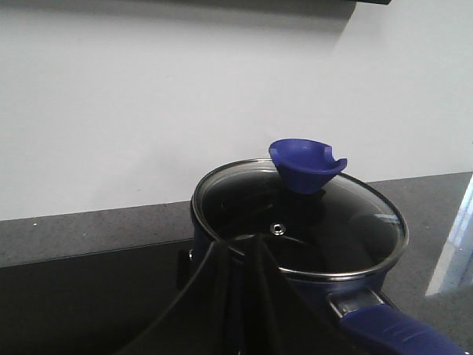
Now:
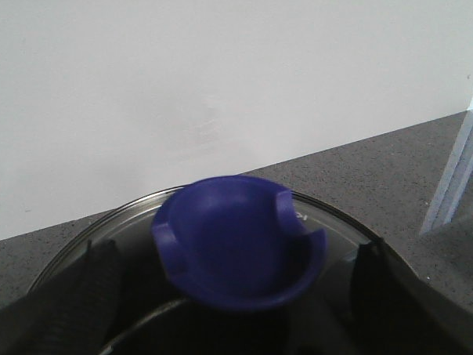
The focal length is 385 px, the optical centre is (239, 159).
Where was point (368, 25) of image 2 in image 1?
[389, 92]
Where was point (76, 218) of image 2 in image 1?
[166, 202]
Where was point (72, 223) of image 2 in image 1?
[164, 205]
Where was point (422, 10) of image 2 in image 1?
[431, 86]
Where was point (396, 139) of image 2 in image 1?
[409, 183]
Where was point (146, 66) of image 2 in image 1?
[232, 102]
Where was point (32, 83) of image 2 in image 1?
[164, 104]
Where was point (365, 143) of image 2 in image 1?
[383, 182]
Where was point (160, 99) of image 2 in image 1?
[237, 125]
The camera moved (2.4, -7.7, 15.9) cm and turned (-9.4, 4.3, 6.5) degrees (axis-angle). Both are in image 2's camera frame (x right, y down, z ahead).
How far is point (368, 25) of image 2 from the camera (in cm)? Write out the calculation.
In image 1: (389, 92)
Lens distortion: small
Corrected for the turn = (389, 92) rotated by (9.4, -4.3, -6.5) degrees = (350, 12)
Disparity in x = 350 − 368 = -18 px
Pixels from centre = 350 − 239 = 111 px
Depth = (focal length × move right − pixels from centre × move ahead) / disparity = (385 × 2.4 − 111 × 15.9) / (-18) = (924 − 1764.9) / (-18) = -840.9 / (-18) = 46.7 cm
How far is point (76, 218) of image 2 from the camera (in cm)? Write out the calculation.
In image 1: (166, 202)
Lens distortion: small
Corrected for the turn = (166, 202) rotated by (9.4, -4.3, -6.5) degrees = (138, 149)
Disparity in y = 149 − 218 = -69 px
Pixels from centre = 149 − 159 = -10 px
Depth = (focal length × move down − pixels from centre × move ahead) / disparity = (385 × (-7.7) − (-10) × 15.9) / (-69) = (-2964.5 − (-159)) / (-69) = -2805.5 / (-69) = 40.7 cm
